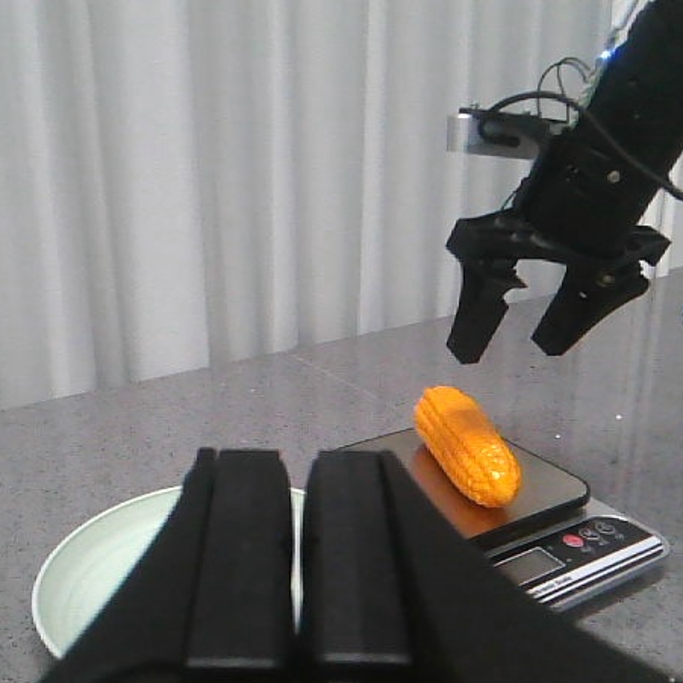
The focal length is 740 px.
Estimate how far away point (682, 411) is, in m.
0.710
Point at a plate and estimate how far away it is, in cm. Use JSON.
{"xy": [82, 571], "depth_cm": 46.1}
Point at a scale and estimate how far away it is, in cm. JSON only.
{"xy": [558, 541], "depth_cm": 46.3}
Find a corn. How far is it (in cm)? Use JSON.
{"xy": [459, 435], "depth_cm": 49.3}
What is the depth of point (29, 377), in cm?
78.6
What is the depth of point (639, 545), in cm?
45.9
